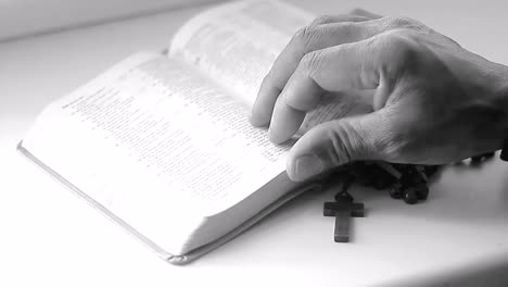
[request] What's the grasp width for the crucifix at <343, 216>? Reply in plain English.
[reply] About 0.023 m, judging by the image.
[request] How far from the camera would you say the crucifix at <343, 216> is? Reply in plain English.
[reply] The depth is 0.745 m.
